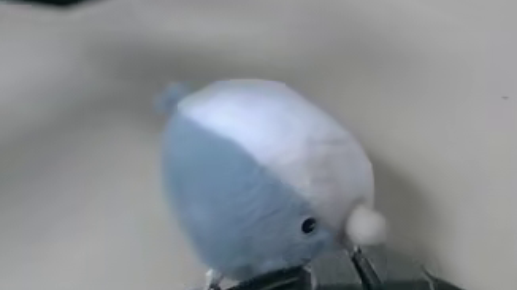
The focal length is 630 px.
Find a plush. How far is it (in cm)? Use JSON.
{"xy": [270, 183], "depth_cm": 19.4}
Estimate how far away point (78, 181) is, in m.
0.29
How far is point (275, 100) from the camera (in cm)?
21.1
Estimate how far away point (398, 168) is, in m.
0.26
